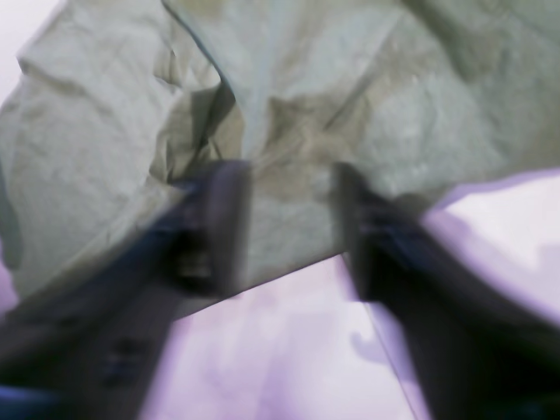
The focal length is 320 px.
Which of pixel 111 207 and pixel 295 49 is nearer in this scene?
pixel 295 49

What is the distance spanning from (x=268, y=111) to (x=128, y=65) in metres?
0.175

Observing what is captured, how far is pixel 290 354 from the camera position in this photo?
228 millimetres

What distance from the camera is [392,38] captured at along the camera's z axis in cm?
17.6

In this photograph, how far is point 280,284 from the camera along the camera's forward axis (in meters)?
0.229

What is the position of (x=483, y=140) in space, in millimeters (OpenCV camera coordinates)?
(100, -34, 155)

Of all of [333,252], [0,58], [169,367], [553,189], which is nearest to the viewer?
[553,189]

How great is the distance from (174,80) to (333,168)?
0.169 meters

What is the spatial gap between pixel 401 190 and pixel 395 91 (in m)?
0.055

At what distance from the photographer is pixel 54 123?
39.6 centimetres

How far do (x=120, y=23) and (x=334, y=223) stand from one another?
291 mm

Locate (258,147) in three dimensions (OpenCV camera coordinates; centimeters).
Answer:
(-1.5, -4.5, 23.1)

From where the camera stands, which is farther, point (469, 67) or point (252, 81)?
point (252, 81)

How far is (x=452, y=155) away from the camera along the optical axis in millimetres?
162

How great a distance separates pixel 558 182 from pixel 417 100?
76mm

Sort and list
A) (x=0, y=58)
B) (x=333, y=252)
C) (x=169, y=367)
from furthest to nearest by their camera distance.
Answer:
(x=0, y=58) > (x=169, y=367) > (x=333, y=252)

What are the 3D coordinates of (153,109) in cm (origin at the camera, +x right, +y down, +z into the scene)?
(-11.5, -9.2, 29.3)

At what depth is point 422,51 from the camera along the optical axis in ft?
0.551

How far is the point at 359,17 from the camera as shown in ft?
0.612

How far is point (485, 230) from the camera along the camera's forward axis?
0.514 feet

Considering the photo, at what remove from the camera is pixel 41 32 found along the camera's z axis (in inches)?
15.64

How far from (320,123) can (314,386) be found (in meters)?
0.178
